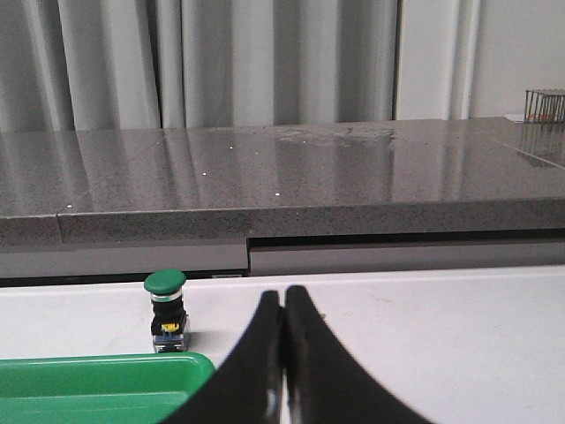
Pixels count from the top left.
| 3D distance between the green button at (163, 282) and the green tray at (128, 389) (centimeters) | 9.4 |
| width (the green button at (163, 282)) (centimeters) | 3.9 |
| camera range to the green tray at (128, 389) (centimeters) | 38.0 |
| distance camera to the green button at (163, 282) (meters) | 0.408 |
